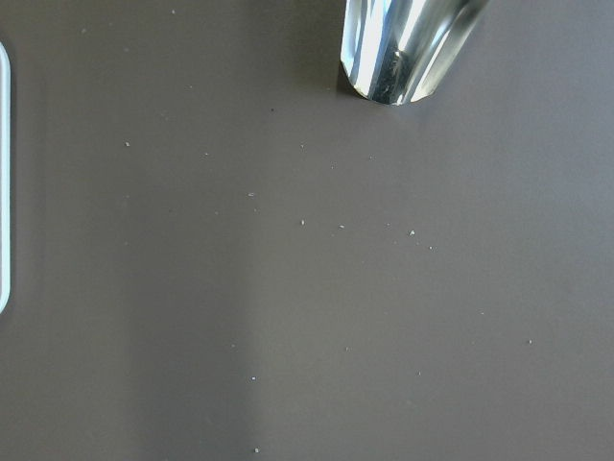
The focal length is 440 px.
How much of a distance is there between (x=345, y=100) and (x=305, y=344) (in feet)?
0.599

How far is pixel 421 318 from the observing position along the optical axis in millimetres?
333

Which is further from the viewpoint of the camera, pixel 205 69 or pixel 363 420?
pixel 363 420

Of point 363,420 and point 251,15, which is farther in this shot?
point 363,420

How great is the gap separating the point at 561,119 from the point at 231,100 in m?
0.241

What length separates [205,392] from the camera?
1.100 ft

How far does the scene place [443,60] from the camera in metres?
0.297

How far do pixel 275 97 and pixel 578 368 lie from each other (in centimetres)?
30.6

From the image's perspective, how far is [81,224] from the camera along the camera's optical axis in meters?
0.325

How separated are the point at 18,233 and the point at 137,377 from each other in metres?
0.137

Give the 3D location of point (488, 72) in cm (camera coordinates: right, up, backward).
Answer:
(13.1, 11.3, -32.1)

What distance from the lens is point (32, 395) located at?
0.334m

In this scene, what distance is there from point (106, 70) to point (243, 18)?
0.342 feet

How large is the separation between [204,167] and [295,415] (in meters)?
0.198

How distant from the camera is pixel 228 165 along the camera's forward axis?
0.323m

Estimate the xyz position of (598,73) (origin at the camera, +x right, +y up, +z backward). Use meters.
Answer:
(0.211, 0.113, -0.322)

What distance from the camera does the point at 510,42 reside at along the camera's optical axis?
319 mm

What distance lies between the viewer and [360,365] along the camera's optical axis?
1.100 feet

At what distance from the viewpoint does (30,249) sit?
12.82 inches

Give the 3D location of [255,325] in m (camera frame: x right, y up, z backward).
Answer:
(-0.039, -0.072, -0.332)
